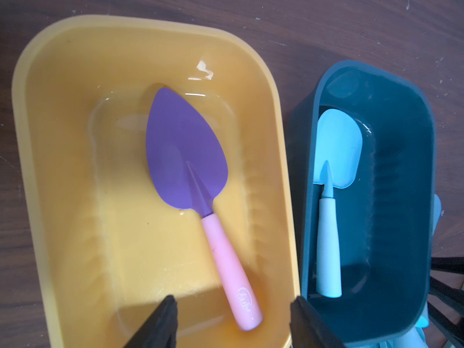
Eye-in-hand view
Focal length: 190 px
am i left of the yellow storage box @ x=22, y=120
Nope.

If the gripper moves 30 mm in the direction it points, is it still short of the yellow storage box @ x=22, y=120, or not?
Yep.

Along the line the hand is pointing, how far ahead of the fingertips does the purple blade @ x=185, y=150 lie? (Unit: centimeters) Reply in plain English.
Counting only the direction the gripper points, the purple blade @ x=185, y=150 is ahead of the jaw tips by 11.4 cm.

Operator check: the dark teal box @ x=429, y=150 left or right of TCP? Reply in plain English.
In this image, the dark teal box @ x=429, y=150 sits on the gripper's right.

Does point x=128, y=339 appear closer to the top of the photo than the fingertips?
Nope.

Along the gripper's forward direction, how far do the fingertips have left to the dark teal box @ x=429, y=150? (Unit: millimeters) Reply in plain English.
Only counting the approach direction, the dark teal box @ x=429, y=150 is forward of the fingertip plane by 144 mm.

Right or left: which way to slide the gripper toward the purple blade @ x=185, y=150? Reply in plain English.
Relative to the end effector, the purple blade @ x=185, y=150 falls on the left.

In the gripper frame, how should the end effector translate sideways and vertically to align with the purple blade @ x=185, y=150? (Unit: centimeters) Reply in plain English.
To center the purple blade @ x=185, y=150 on the tool axis, the gripper moves 4.3 cm to the left and 3.0 cm up.

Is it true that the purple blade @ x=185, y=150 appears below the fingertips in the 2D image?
Nope.

